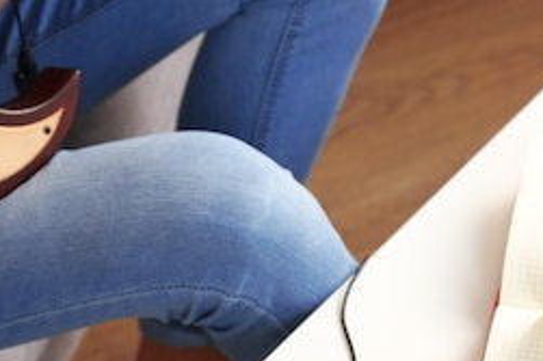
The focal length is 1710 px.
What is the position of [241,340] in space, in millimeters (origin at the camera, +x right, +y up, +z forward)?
(-22, -115, 1227)

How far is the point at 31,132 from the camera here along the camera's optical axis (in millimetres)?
1216

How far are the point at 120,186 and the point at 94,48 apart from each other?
0.21m

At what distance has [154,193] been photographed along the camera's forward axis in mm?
1174

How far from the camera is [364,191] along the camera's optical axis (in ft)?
5.95

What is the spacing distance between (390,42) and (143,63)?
651mm

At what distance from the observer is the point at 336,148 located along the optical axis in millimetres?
1866

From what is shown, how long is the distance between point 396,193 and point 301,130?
0.44 m

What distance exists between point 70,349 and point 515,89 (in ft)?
2.04

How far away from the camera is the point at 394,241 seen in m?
1.13

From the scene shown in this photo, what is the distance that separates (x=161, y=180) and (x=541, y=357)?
12.1 inches

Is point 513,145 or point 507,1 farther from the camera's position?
point 507,1

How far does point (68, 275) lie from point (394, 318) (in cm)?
23

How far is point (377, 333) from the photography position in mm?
1069

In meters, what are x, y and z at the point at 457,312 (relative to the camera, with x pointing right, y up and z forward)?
(0.12, -0.08, 1.08)

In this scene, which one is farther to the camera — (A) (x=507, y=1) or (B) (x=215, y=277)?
(A) (x=507, y=1)

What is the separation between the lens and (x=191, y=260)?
46.0 inches

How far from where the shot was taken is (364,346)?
1063 mm

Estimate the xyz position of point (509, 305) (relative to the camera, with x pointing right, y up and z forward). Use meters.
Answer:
(0.15, -0.08, 1.06)

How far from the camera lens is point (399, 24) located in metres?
2.01
